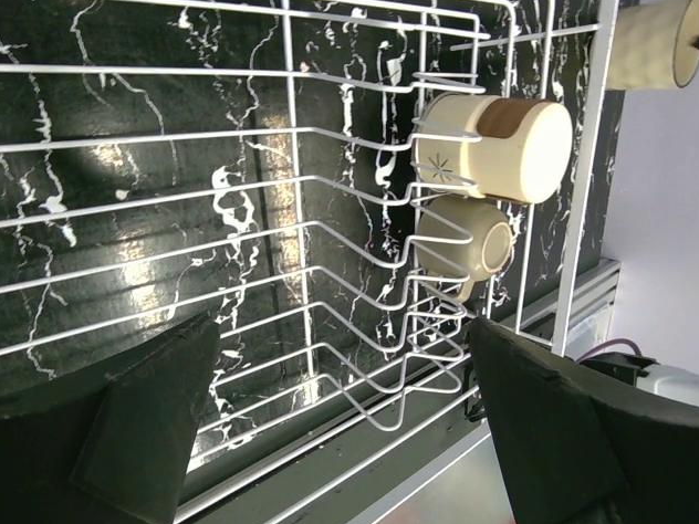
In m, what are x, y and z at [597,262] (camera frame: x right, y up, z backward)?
(0.401, -0.001, -0.689)

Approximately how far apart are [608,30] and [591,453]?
29.9 cm

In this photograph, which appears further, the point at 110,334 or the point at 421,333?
the point at 421,333

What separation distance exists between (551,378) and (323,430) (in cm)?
31.4

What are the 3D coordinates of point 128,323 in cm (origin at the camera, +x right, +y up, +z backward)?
(-12.8, -3.6, -24.8)

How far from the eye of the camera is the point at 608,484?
0.231ft

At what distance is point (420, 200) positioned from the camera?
353mm

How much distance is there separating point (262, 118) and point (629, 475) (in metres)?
0.256

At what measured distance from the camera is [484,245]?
314 mm

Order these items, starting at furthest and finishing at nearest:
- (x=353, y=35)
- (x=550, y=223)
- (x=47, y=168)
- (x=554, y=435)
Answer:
(x=550, y=223), (x=353, y=35), (x=47, y=168), (x=554, y=435)

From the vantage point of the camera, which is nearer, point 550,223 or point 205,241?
point 205,241

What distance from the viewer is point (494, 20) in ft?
1.243

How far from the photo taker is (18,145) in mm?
197

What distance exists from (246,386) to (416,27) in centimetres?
28.5

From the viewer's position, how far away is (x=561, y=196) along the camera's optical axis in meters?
0.530

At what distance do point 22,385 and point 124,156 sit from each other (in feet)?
0.429

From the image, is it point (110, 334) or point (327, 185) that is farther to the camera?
point (327, 185)

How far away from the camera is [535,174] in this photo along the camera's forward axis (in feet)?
0.901

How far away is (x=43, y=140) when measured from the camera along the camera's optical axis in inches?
8.02

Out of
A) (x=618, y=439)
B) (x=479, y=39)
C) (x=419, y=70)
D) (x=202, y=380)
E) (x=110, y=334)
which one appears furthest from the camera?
(x=479, y=39)

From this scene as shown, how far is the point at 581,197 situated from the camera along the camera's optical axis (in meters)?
0.313

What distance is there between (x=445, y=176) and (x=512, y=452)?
228 millimetres

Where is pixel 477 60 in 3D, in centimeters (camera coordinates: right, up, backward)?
(11.2, 17.7, -37.7)
